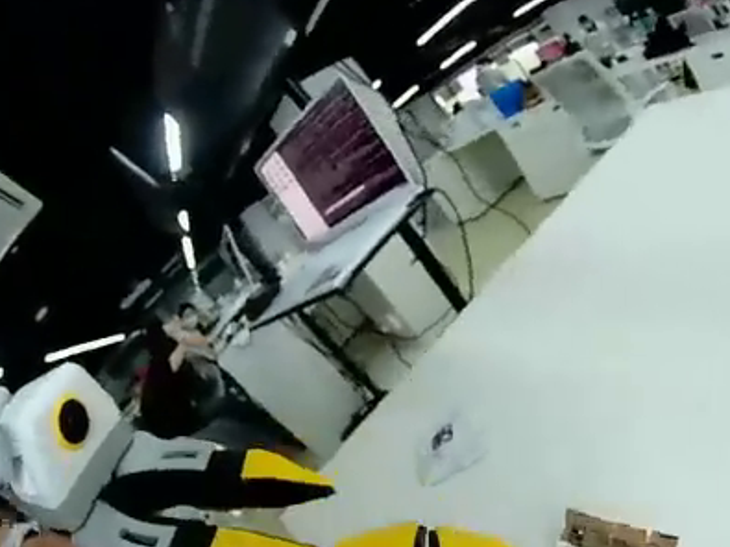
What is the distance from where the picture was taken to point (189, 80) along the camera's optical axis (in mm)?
674

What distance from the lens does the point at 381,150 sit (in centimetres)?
61.5

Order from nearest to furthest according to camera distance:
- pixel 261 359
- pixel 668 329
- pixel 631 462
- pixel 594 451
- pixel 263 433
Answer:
pixel 631 462
pixel 594 451
pixel 668 329
pixel 261 359
pixel 263 433

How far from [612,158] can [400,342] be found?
1637mm

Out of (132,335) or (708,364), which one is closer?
(708,364)

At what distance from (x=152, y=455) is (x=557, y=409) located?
0.265 meters

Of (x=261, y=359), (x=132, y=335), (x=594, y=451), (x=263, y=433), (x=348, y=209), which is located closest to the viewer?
(x=594, y=451)

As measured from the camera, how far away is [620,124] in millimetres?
1483

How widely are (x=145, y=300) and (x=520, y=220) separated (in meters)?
4.660

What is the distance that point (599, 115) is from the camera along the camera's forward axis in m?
1.567

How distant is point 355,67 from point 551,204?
134.55 inches

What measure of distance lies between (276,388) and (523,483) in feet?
5.154

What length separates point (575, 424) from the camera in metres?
0.214

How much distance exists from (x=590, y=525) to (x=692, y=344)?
145mm

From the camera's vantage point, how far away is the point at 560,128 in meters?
2.226

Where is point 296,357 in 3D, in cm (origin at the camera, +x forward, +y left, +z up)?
(169.8, 30.8, -36.5)

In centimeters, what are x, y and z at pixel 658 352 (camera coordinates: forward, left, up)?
(21.0, -20.1, -4.6)

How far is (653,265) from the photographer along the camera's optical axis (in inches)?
11.35

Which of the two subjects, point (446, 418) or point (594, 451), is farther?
point (446, 418)

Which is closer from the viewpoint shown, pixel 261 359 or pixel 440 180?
pixel 261 359

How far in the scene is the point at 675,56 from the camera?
141.6 cm

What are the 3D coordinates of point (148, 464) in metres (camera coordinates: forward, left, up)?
(0.174, 0.124, -0.097)

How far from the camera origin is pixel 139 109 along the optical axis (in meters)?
2.472
